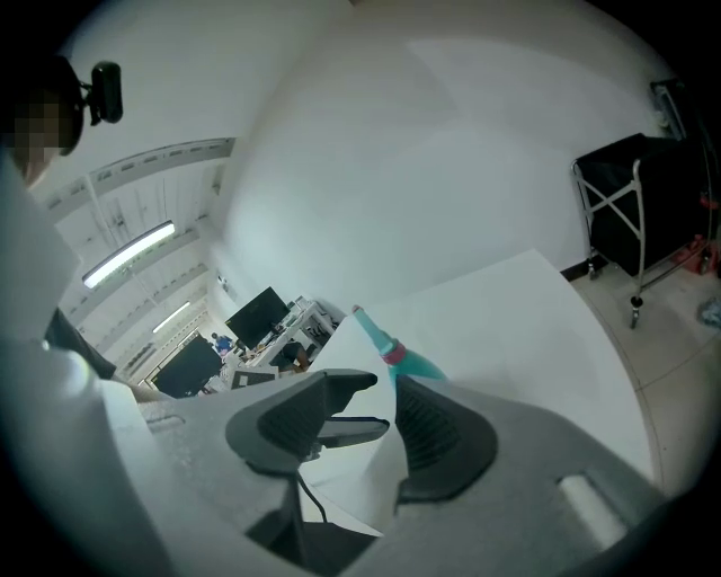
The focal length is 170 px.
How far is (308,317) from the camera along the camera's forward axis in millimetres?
1699

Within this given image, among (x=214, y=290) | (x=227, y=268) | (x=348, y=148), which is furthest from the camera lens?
(x=214, y=290)

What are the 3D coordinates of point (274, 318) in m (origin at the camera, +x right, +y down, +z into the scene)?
(-0.908, 0.299, 1.632)

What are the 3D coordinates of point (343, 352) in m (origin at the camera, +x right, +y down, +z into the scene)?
(-0.067, 0.218, 0.569)

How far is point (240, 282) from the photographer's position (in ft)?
7.411

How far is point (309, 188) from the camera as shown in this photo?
121.2cm

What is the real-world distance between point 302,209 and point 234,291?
2.111 meters

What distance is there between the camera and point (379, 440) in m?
0.232

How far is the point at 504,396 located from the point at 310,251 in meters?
1.655

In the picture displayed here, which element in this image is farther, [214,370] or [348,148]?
[214,370]

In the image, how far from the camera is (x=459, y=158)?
74.8 centimetres

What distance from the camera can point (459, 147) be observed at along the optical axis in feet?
2.337

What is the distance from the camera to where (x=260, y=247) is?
6.062ft

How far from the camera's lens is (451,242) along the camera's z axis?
1.046 m

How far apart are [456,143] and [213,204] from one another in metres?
2.874

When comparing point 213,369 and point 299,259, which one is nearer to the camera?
point 213,369

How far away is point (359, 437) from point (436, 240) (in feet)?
3.826

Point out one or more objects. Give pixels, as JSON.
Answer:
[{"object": "bottle", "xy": [408, 362]}]
